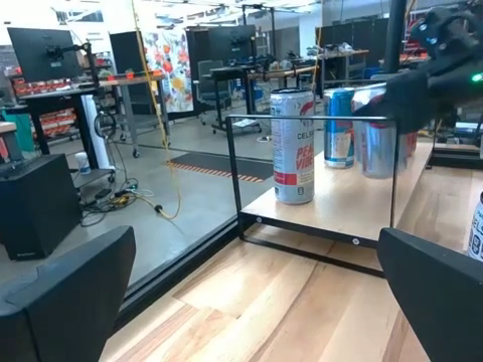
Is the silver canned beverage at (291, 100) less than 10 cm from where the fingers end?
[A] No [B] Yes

A

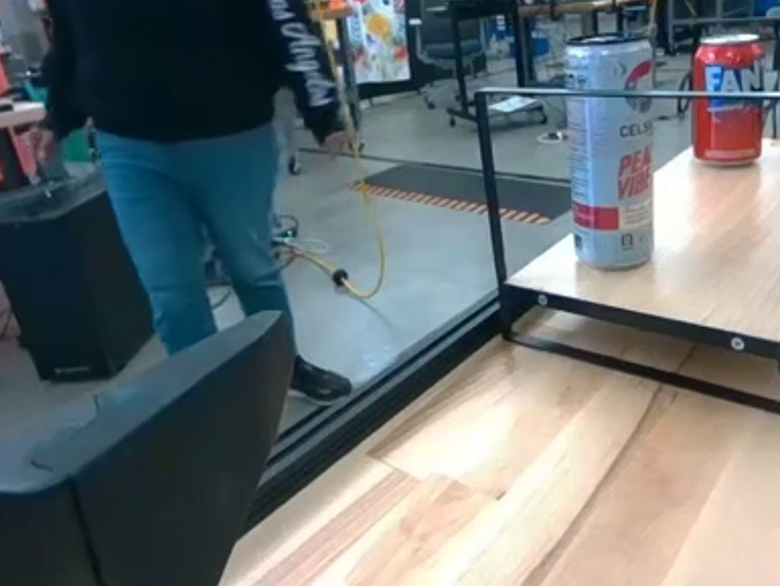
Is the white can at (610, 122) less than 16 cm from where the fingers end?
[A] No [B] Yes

A

